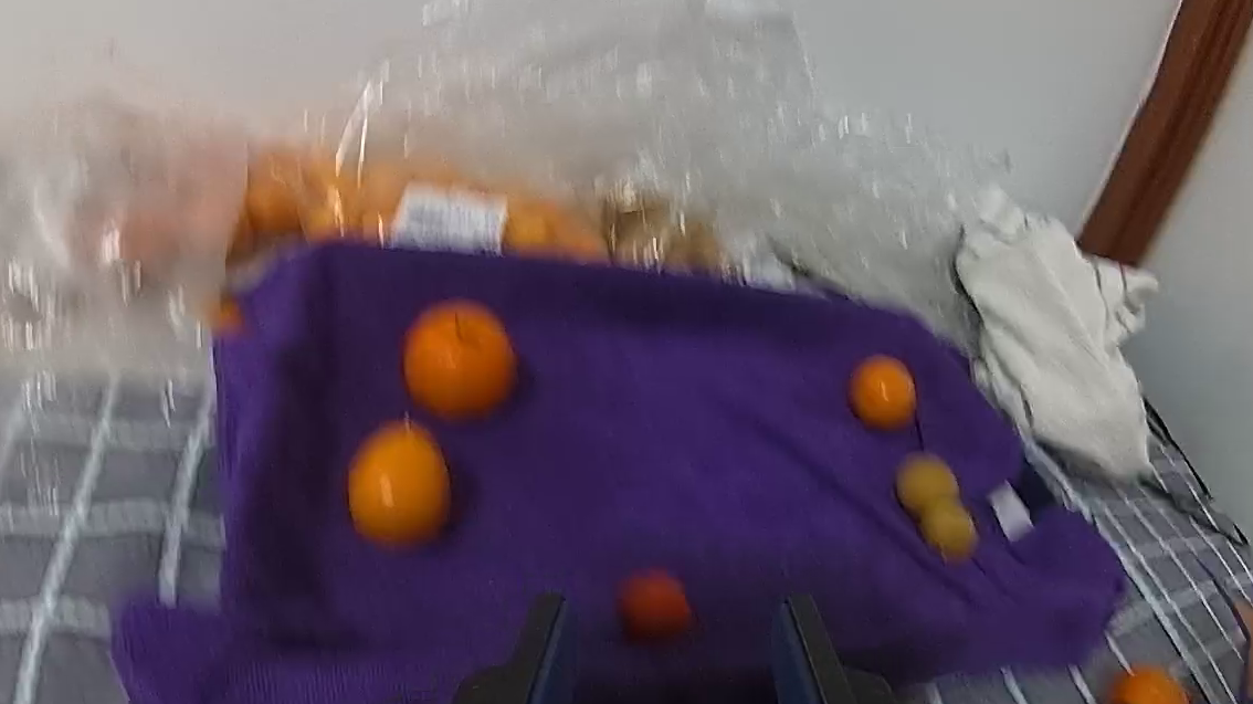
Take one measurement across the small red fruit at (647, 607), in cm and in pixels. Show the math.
Physical size ≈ 2.0 cm
Endpoints: (621, 618), (685, 593)
Size in pixels = √((685 − 621)² + (618 − 593)²) = 69 px
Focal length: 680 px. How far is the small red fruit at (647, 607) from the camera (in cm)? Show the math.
Distance = focal length × physical size ÷ size in pixels = 680 × 2.0 ÷ 69 = 19.7 cm
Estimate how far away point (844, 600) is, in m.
0.244
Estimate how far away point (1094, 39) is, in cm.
45.8
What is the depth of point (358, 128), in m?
0.306
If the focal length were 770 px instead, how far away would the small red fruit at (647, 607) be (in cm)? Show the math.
Distance = focal length × physical size ÷ size in pixels = 770 × 2.0 ÷ 69 = 22.3 cm
